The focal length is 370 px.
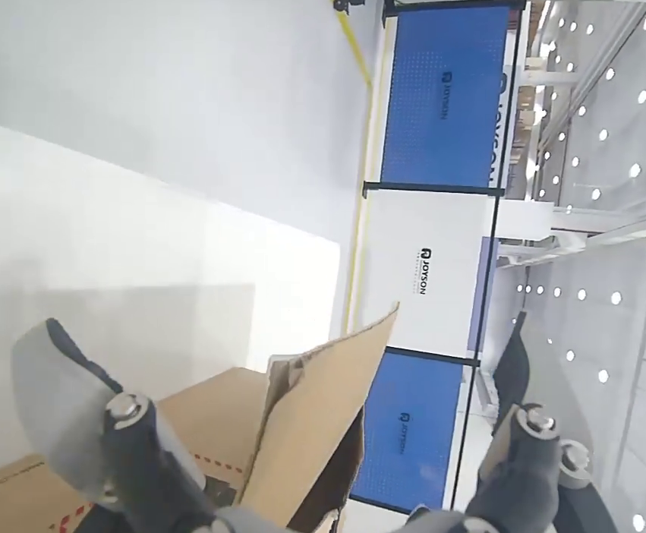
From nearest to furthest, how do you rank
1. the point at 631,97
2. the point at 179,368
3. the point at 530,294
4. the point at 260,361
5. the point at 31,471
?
the point at 31,471, the point at 179,368, the point at 260,361, the point at 631,97, the point at 530,294

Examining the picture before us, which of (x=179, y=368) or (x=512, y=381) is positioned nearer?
(x=512, y=381)

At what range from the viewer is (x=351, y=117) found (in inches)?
103.75

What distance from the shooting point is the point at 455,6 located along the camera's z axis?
293.6cm

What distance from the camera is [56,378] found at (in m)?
0.080

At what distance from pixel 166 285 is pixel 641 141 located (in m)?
6.667

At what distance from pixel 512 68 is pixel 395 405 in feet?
9.302

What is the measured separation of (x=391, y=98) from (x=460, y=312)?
185.1 centimetres

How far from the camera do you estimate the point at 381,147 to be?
311.3cm

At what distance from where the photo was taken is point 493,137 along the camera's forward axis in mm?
2805

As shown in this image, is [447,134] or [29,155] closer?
[29,155]

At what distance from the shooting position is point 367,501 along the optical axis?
10.020 ft

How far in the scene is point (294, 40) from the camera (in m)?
1.788

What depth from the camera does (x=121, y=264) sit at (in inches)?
10.54

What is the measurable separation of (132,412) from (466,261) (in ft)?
9.799

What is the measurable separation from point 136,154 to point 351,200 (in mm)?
2003

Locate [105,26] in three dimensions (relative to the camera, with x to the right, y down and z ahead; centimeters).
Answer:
(-51.5, -56.6, 90.0)

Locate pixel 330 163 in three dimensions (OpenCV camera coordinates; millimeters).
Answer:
(50, -650, 2384)

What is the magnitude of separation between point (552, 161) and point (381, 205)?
5.590 meters

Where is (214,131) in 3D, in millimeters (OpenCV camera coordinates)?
(-374, -463, 1316)

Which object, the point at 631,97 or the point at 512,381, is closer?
the point at 512,381

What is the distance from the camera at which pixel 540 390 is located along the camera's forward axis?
0.089 meters

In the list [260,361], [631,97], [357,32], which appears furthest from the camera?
[631,97]
